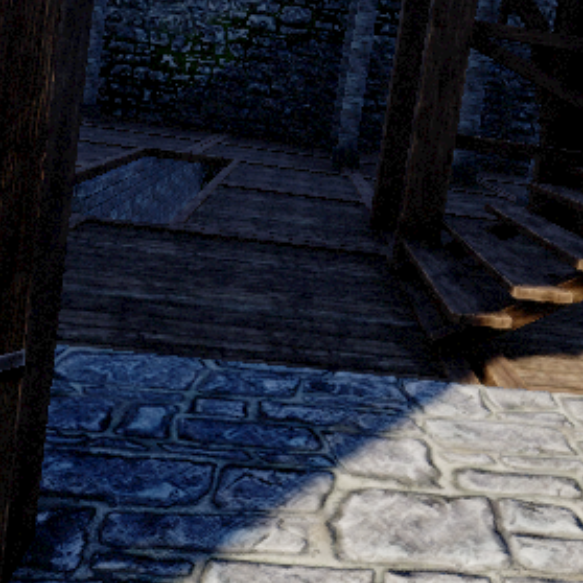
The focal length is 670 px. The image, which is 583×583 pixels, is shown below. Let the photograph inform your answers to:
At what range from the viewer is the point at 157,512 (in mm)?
2332

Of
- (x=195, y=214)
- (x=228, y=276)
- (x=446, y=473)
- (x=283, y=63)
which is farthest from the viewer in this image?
(x=283, y=63)

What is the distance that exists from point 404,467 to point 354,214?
18.9 ft

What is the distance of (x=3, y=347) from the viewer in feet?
4.63

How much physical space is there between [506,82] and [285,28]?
6.52 metres

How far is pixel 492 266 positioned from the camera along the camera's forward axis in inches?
159

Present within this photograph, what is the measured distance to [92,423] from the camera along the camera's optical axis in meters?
2.81

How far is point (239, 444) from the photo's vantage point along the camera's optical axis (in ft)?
9.06

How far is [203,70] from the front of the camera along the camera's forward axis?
18318 mm

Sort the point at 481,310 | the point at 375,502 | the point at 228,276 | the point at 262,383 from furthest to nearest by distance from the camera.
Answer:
the point at 228,276, the point at 481,310, the point at 262,383, the point at 375,502

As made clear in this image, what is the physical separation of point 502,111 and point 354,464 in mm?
17338

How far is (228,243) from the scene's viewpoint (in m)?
6.00

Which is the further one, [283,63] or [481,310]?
[283,63]

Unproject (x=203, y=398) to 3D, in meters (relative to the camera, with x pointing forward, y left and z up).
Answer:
(3.09, 0.35, -0.42)

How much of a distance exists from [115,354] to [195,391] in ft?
1.73

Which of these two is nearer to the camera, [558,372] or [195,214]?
[558,372]

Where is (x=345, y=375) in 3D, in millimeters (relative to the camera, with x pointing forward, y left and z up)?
(3467, -289, -387)

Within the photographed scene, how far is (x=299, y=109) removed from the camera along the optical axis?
18173 mm

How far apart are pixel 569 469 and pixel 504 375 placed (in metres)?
0.93

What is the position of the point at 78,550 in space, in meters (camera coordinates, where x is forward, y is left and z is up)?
(2.15, 0.57, -0.69)

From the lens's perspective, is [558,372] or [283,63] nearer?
[558,372]

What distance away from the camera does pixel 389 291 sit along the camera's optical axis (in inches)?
202

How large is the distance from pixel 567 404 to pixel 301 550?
180 centimetres
